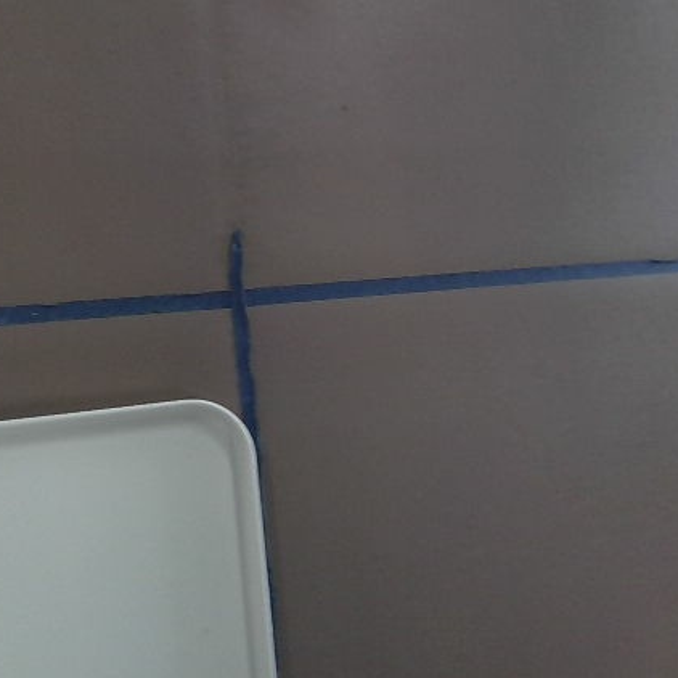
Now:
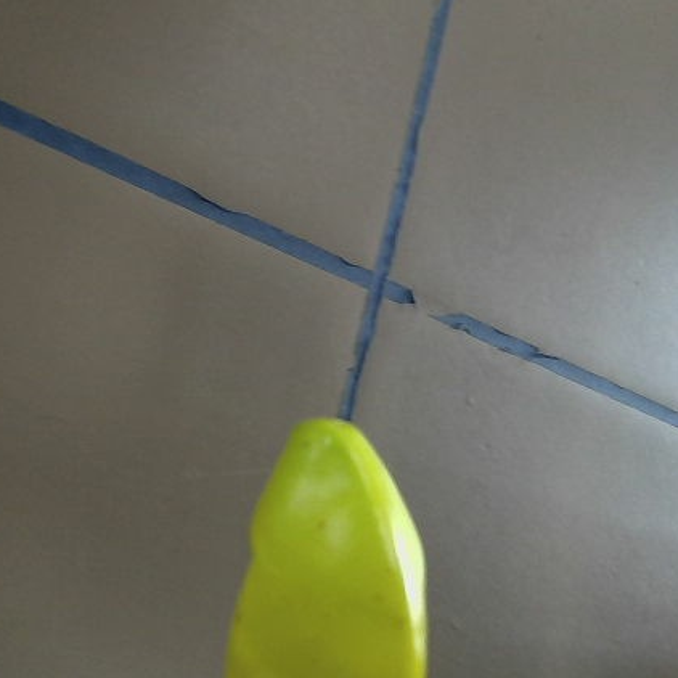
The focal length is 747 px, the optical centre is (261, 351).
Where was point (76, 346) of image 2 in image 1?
[484, 426]
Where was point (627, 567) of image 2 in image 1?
out of view
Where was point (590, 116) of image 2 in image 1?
out of view
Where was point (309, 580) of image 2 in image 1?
out of view
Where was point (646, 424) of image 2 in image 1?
out of view
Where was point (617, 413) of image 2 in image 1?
out of view
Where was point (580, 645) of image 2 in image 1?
out of view
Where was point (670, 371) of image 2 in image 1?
out of view
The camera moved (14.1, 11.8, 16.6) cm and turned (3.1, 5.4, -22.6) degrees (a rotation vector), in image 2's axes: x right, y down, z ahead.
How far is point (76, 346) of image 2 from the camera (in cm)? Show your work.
Same point in image 1: (484, 426)
Lens distortion: small
Corrected for the turn = (484, 426) rotated by (-3.1, -5.4, 22.6) degrees = (360, 530)
Parallax in x = 360 - 76 = 284 px
Pixels from centre = 360 - 261 = 99 px
Depth = (focal length · move right - pixels from centre · move ahead) / parallax = (747 · 14.1 - 99 · 16.6) / 284 = (10532.7 - 1643.4) / 284 = 8889.3 / 284 = 31.3 cm
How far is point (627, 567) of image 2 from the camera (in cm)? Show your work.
Same point in image 1: out of view, so can't triangulate
Depth by eye ≈ 46.2 cm
